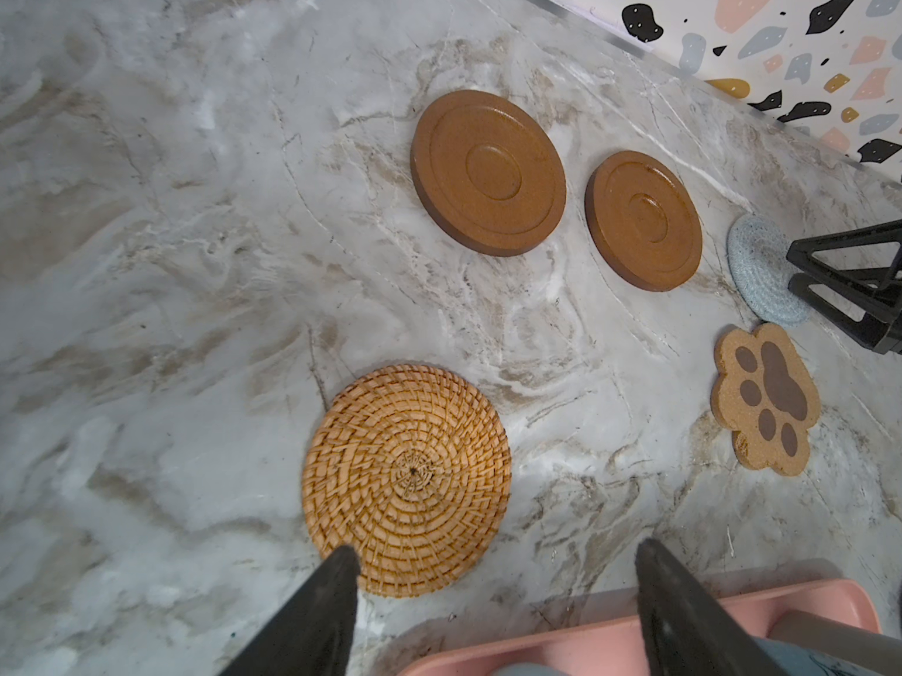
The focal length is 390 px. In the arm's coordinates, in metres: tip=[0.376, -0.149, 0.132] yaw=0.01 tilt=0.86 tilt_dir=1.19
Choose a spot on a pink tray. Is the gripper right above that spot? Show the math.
Pink tray: pixel (590, 650)
Going straight down, the gripper lands at: (402, 517)
Gap right in the image ≈ 0.109 m
Gap up in the image ≈ -0.068 m
Image right, in the arm's axes = (cos(yaw), sin(yaw)) = (cos(0.01), sin(0.01)) = (1.000, 0.010)
Image up, in the arm's axes = (-sin(yaw), cos(yaw)) = (-0.010, 1.000)
Move = gap right × image right + gap up × image up = 0.109 × (1.000, 0.010) + (-0.068) × (-0.010, 1.000) = (0.110, -0.067) m
New position = tip + move = (0.376, -0.149) + (0.110, -0.067) = (0.486, -0.216) m
Distance to move = √(0.110² + (-0.067)²) = 0.129 m
Lined up (within 0.02 m)? 0.129 ≥ 0.02, so no
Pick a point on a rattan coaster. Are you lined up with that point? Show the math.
Rattan coaster: pixel (406, 472)
Going straight down, the gripper lands at: (402, 517)
Gap right in the image ≈ 0.000 m
Gap up in the image ≈ 0.020 m
Image right, in the arm's axes = (cos(yaw), sin(yaw)) = (cos(0.01), sin(0.01)) = (1.000, 0.010)
Image up, in the arm's axes = (-sin(yaw), cos(yaw)) = (-0.010, 1.000)
Move = gap right × image right + gap up × image up = 0.000 × (1.000, 0.010) + 0.020 × (-0.010, 1.000) = (0.000, 0.020) m
New position = tip + move = (0.376, -0.149) + (0.000, 0.020) = (0.376, -0.129) m
Distance to move = √(0.000² + 0.020²) = 0.02000 m
Lined up (within 0.02 m)? 0.02000 ≥ 0.02, so no
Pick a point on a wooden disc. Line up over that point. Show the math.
Wooden disc: pixel (485, 162)
Going straight down, the gripper lands at: (402, 517)
Gap right in the image ≈ 0.038 m
Gap up in the image ≈ 0.204 m
Image right, in the arm's axes = (cos(yaw), sin(yaw)) = (cos(0.01), sin(0.01)) = (1.000, 0.010)
Image up, in the arm's axes = (-sin(yaw), cos(yaw)) = (-0.010, 1.000)
Move = gap right × image right + gap up × image up = 0.038 × (1.000, 0.010) + 0.204 × (-0.010, 1.000) = (0.036, 0.204) m
New position = tip + move = (0.376, -0.149) + (0.036, 0.204) = (0.412, 0.055) m
Distance to move = √(0.036² + 0.204²) = 0.207 m
Lined up already (within 0.02 m)? 0.207 ≥ 0.02, so no
